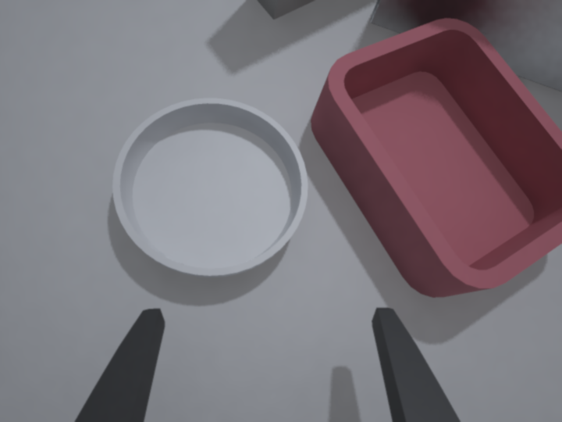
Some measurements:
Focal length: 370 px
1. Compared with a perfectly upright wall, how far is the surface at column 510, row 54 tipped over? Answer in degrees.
10
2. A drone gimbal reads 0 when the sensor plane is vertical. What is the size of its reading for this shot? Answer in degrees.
69
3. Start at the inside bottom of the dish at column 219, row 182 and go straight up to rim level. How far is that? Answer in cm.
1.3
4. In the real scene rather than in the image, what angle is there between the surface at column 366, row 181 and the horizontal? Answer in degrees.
90
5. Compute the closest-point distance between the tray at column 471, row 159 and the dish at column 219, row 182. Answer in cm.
1.9
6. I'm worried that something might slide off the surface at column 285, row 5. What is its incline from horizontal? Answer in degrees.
90
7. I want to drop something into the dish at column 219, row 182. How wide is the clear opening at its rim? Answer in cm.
7.5
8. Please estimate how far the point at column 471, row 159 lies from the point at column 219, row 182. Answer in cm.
13.3
